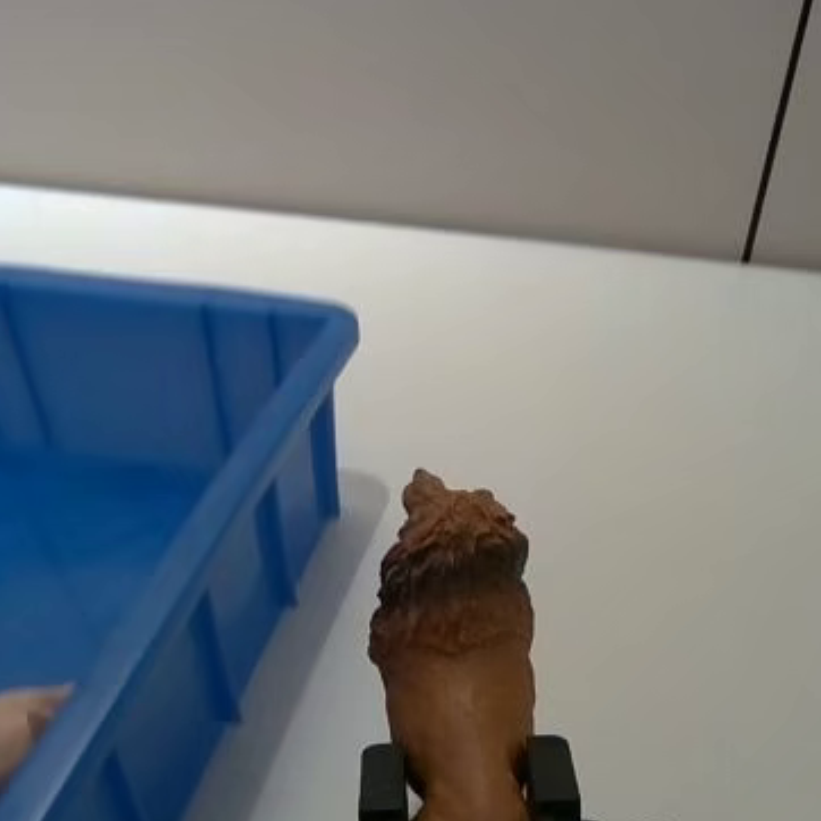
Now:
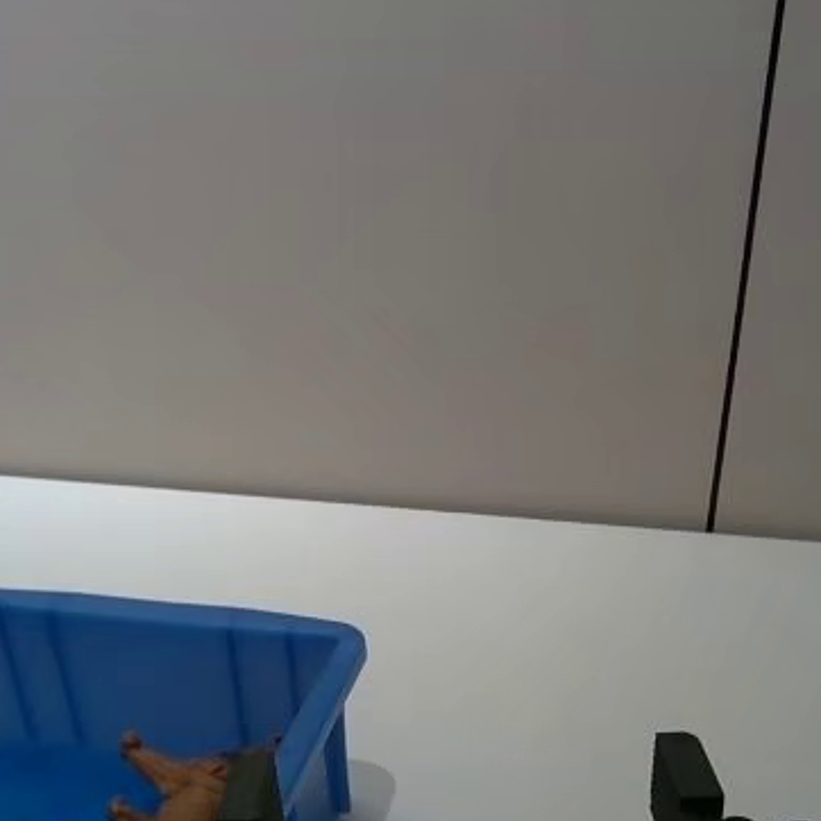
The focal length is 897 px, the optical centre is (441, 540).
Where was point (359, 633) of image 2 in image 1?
[351, 312]
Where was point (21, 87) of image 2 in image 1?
out of view
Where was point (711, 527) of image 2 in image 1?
[747, 257]
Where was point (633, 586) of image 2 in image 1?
[657, 312]
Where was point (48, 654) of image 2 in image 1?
[5, 339]
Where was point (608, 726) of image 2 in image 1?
[622, 448]
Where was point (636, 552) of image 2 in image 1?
[661, 279]
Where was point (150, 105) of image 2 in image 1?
out of view
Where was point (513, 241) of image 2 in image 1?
out of view
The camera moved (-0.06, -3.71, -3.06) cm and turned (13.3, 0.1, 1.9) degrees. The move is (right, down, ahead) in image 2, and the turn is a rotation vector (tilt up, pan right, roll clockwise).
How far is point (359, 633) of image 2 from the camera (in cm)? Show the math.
Match in image 1: (351, 312)
Lens distortion: small
Corrected for the turn = (351, 312) rotated by (-13.3, -0.1, -1.9) degrees = (348, 528)
Parallax in y = 528 − 633 = -105 px
Pixels from centre = 528 − 540 = -12 px
Depth = (focal length × move down − pixels from centre × move ahead) ÷ parallax = (897 × (-3.71) − (-12) × (-3.06)) ÷ (-105) = (-3327.87 − 36.72) ÷ (-105) = -3364.59 ÷ (-105) = 32.0 cm
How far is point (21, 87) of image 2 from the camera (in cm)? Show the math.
Match in image 1: out of view, so can't triangulate
Estimated depth ≈ 51.9 cm
